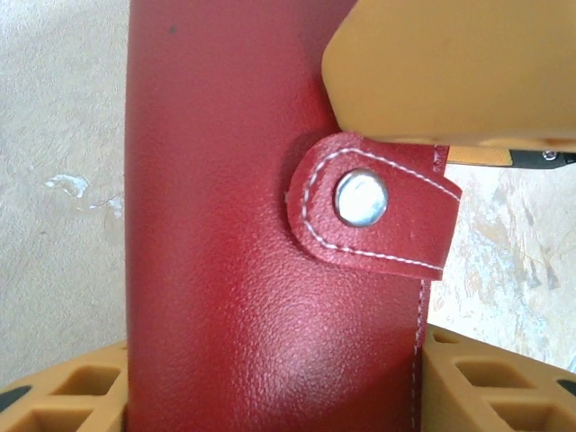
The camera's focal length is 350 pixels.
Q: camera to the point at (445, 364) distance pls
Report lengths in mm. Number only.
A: 67
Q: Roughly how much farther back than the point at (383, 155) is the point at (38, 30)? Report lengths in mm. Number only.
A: 94
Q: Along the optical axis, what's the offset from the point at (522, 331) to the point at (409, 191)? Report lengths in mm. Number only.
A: -146
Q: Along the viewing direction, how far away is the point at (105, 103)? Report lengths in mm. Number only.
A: 158
